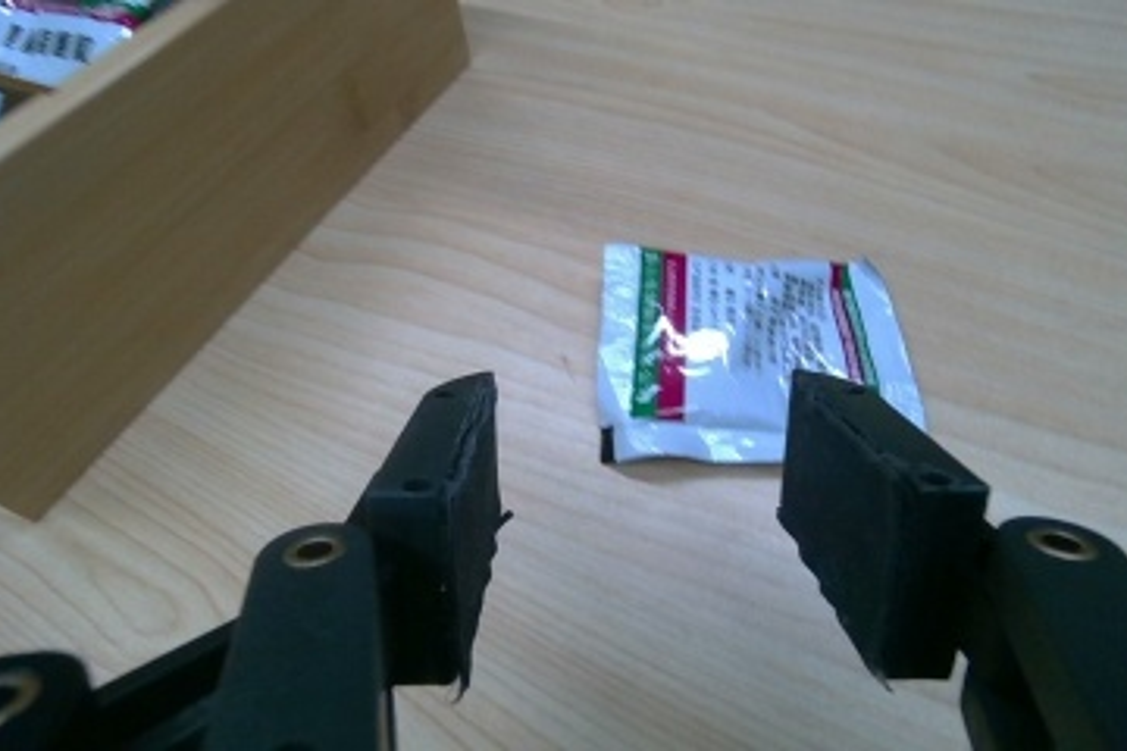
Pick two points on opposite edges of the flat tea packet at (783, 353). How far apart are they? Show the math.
Real span ≈ 8.3 cm
Endpoints: (596, 353), (906, 353)
Span in pixels = 906 - 596 = 310 px
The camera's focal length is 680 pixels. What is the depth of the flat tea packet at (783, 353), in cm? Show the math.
Depth = focal length * real span / span in pixels = 680 * 8.3 / 310 = 18.2 cm
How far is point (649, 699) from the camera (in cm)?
14.2
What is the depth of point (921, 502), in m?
0.067
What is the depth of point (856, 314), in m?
0.189
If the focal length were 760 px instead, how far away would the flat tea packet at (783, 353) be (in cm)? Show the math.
Depth = focal length * real span / span in pixels = 760 * 8.3 / 310 = 20.3 cm
